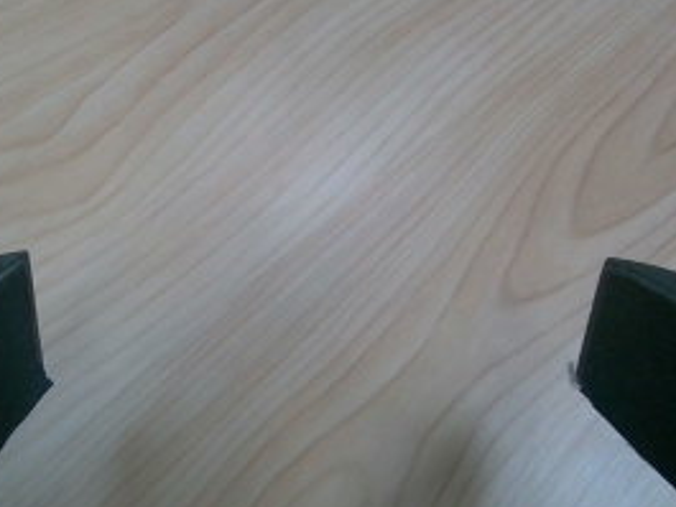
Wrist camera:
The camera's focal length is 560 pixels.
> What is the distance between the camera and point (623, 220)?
15.3 centimeters
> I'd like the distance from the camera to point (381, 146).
15.8 centimeters
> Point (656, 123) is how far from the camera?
17.1 centimeters
